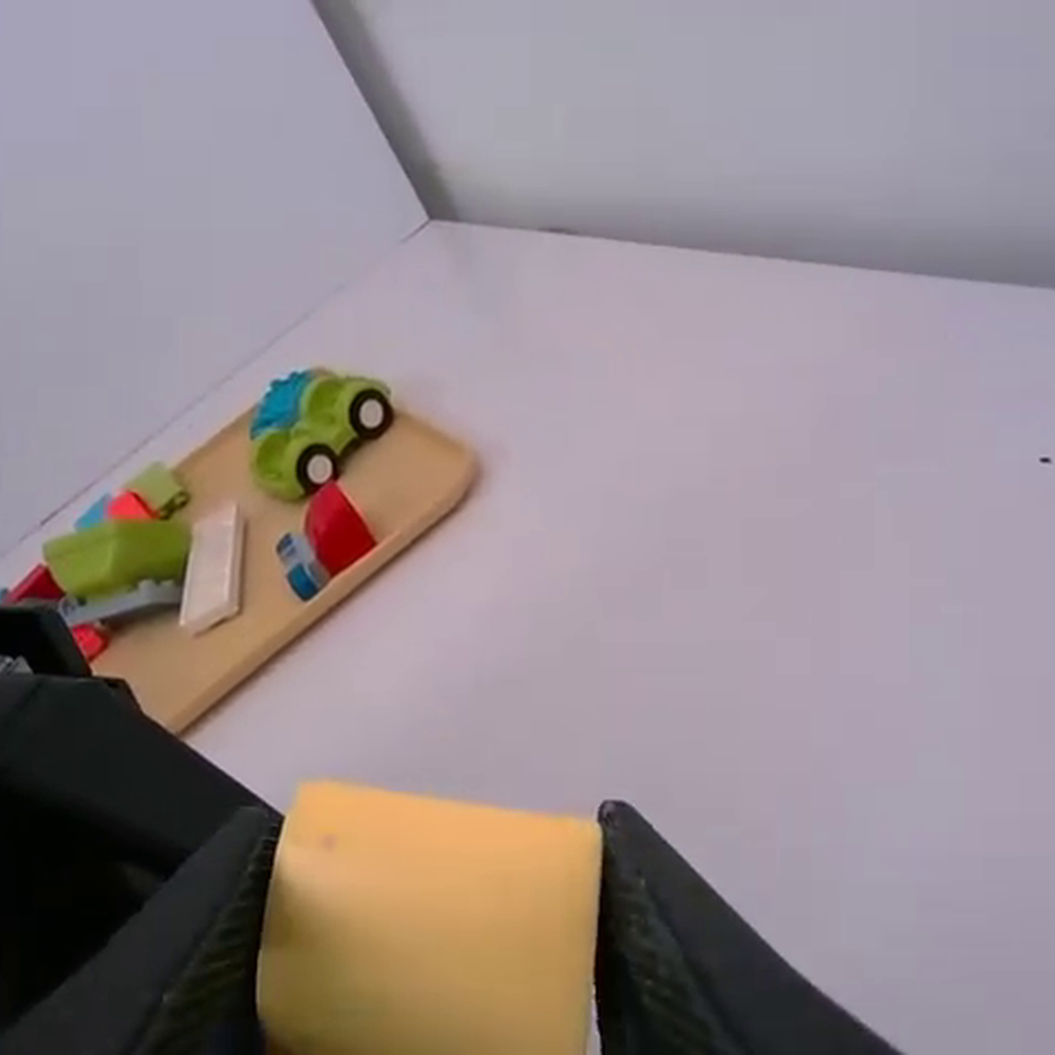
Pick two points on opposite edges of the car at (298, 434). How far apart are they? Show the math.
Physical size ≈ 9.1 cm
Opposite edges: (253, 476), (364, 375)
Apparent size = √((364 − 253)² + (476 − 375)²) = 150 px
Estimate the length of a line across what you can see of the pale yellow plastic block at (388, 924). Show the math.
Physical size ≈ 3.1 cm
Opposite edges: (268, 915), (594, 941)
Apparent size = √((594 − 268)² + (941 − 915)²) = 327 px
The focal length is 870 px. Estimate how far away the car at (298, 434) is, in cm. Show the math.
Distance from the camera = focal length × physical size / apparent size = 870 × 9.1 / 150 = 52.8 cm
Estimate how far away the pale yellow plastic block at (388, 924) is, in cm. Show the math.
Distance from the camera = focal length × physical size / apparent size = 870 × 3.1 / 327 = 8.2 cm
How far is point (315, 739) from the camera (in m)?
0.367
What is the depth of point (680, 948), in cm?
6.3
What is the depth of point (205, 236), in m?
0.716
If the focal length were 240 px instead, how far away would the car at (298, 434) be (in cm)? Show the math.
Distance from the camera = focal length × physical size / apparent size = 240 × 9.1 / 150 = 14.6 cm
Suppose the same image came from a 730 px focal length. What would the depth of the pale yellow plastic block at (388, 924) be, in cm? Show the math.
Distance from the camera = focal length × physical size / apparent size = 730 × 3.1 / 327 = 6.9 cm
